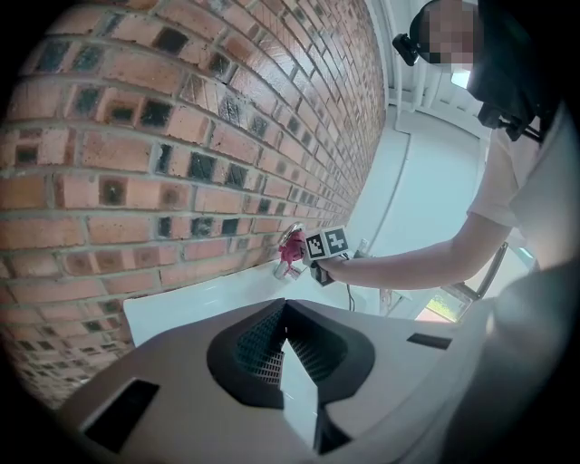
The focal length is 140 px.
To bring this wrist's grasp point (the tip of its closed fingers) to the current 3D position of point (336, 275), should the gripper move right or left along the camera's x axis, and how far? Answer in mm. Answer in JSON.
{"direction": "right", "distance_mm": 115}

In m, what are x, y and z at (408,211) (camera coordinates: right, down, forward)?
(1.391, -0.202, 1.270)

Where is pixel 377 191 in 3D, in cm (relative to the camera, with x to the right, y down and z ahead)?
(108.5, -45.3, 144.9)

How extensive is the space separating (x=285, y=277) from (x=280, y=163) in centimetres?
43.8

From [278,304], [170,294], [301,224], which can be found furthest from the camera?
[301,224]

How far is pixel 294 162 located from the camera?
402 mm

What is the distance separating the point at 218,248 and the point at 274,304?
11.33 inches

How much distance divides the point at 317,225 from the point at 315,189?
281 millimetres

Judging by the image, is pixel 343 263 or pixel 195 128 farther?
pixel 343 263

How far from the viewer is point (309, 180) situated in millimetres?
514

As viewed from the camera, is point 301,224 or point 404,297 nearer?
point 301,224

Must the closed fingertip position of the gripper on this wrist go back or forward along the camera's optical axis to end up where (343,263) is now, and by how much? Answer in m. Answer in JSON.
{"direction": "forward", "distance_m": 0.207}

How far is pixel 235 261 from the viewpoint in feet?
1.306

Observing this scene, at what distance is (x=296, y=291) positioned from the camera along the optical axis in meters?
0.540

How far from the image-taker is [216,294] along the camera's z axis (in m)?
0.334

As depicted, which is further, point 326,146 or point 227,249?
point 326,146

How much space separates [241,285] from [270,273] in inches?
5.74

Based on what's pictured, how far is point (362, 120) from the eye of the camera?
26.19 inches

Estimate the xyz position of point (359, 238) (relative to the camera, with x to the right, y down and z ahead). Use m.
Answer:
(0.897, 0.122, 1.593)

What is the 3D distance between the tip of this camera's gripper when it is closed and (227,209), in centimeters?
25.9

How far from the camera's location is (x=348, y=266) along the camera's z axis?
307 mm

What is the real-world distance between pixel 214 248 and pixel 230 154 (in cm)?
22.4

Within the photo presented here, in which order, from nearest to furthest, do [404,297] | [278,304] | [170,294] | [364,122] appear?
[278,304] < [170,294] < [364,122] < [404,297]

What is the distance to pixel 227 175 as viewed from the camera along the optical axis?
259 mm

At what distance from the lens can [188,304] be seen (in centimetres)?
26.4

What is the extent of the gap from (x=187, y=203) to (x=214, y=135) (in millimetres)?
135

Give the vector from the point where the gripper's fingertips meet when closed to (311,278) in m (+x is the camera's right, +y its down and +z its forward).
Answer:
(0.112, 0.200, 0.557)
